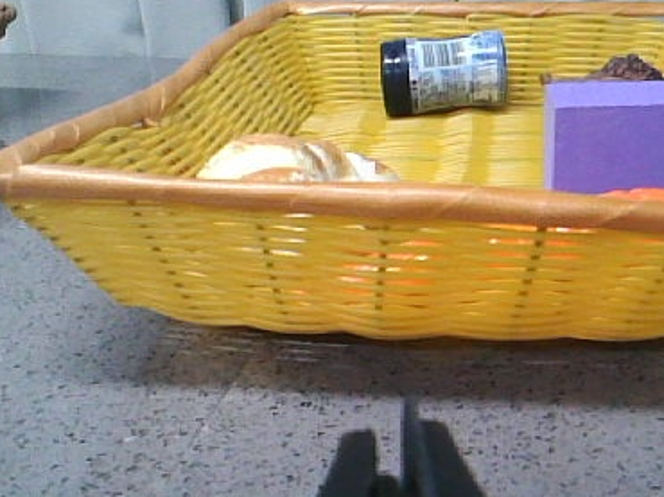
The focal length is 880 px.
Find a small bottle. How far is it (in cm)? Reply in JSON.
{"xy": [431, 76], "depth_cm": 55.1}
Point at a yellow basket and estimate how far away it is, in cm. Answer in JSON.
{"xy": [463, 252], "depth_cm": 26.4}
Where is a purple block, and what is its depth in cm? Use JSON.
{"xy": [614, 131], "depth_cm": 35.0}
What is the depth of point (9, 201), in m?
0.270
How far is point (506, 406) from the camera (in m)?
0.289
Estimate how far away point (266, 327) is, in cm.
30.1
